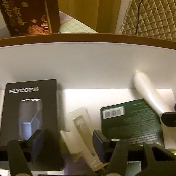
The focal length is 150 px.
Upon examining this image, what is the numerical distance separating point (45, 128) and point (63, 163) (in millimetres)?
50

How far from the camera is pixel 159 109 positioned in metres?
0.201

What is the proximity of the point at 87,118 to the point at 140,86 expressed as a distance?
92 millimetres

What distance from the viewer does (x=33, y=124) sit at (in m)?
0.180

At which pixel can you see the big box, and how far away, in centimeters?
(71, 57), 19.4 centimeters

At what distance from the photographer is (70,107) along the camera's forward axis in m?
0.243

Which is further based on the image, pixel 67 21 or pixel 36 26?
pixel 67 21

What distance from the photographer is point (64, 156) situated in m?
0.193

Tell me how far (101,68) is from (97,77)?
2.1 centimetres

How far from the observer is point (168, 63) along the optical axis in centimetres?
21.1

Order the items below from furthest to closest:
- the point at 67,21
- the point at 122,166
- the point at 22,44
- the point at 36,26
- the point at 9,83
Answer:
1. the point at 67,21
2. the point at 36,26
3. the point at 9,83
4. the point at 22,44
5. the point at 122,166

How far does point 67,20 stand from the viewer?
14.21 inches

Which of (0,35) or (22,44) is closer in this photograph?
(22,44)

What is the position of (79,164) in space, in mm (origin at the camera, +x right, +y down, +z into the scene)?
(-10, 102, 190)

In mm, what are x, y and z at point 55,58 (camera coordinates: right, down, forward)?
(-41, -38, 193)

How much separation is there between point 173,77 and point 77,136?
19.2cm

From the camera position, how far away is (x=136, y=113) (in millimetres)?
217

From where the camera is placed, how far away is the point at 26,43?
6.58 inches

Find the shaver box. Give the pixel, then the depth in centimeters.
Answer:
(30, 123), 18.0 centimeters
